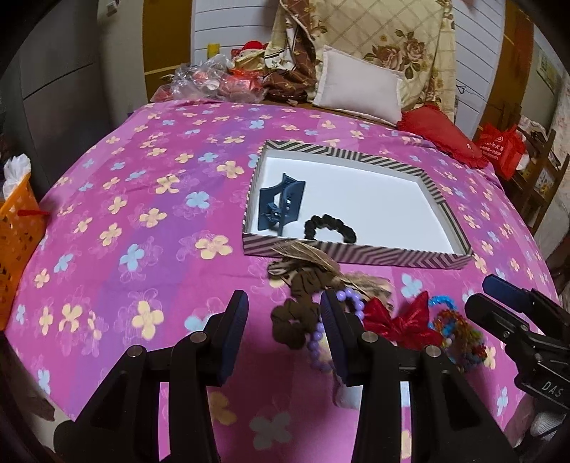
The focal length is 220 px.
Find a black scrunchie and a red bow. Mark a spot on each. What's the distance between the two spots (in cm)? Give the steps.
Black scrunchie: pixel (329, 222), depth ≈ 27.6 cm
Red bow: pixel (408, 330), depth ≈ 18.0 cm
Difference across the image ≈ 13.0 cm
Depth difference = 27.6 − 18.0 = 9.6 cm
Straight-line distance = √(difference across the image² + depth difference²) = √(13.0² + 9.6²) = 16.2 cm
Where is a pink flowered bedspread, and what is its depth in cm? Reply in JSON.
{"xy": [139, 254], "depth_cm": 22.9}
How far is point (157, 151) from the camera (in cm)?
39.2
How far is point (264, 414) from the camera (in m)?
0.142
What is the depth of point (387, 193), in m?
0.353
